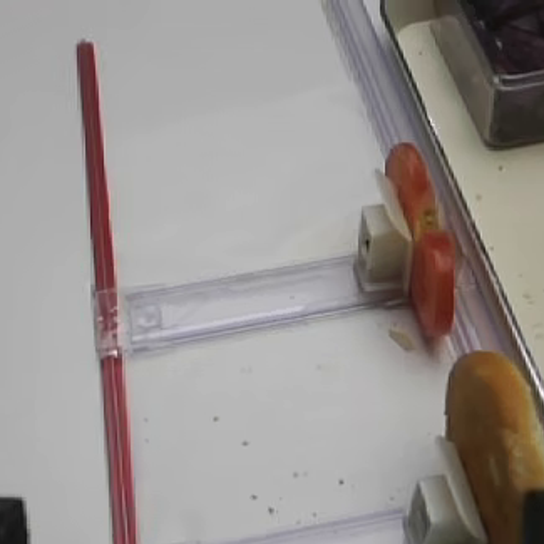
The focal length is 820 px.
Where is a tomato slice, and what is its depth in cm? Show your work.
Location: (432, 253)
Opposite edges: (431, 339), (434, 231)
Size in the image = sqrt((434 - 431)**2 + (339 - 231)**2) = 108 px
Physical size ~ 4.7 cm
Depth = focal length * physical size / size in the image = 820 * 4.7 / 108 = 35.7 cm
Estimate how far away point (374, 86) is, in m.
0.489
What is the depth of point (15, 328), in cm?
40.8
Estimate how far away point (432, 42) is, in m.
0.505
